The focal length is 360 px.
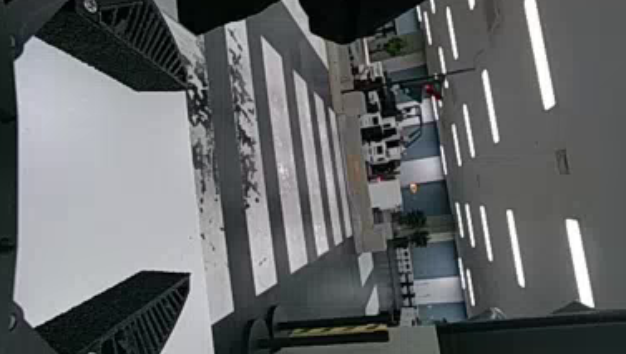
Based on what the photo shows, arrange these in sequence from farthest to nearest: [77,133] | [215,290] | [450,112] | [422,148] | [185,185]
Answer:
[422,148]
[450,112]
[215,290]
[185,185]
[77,133]

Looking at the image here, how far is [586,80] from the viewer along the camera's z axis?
2965mm

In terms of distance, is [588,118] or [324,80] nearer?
[588,118]

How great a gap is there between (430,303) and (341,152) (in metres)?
10.198

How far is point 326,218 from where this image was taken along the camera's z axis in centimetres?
480.6

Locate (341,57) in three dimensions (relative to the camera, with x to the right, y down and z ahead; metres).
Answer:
(0.579, -2.436, 7.346)

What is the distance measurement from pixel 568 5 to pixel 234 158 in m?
3.142

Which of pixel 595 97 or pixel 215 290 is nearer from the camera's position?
pixel 215 290

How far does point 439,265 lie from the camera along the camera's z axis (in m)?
14.219

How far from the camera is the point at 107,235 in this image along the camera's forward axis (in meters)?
0.489

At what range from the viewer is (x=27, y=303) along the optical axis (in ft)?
1.245

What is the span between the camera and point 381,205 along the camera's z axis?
891.0 centimetres

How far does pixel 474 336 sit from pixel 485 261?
26.416 feet

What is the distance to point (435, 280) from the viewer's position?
1420.1 cm

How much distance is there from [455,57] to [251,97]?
6.997m

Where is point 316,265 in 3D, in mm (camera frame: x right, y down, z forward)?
(40, 986, 4032)

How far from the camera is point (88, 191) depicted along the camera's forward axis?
1.548 ft

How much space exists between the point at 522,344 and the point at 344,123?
5.985 metres

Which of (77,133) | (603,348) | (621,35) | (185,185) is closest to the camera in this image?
(77,133)

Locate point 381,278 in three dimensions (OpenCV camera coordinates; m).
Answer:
(1.833, 2.725, 9.633)

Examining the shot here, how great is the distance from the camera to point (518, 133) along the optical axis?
4916 millimetres

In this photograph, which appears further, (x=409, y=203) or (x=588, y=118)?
(x=409, y=203)

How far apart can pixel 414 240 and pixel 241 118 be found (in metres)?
13.007
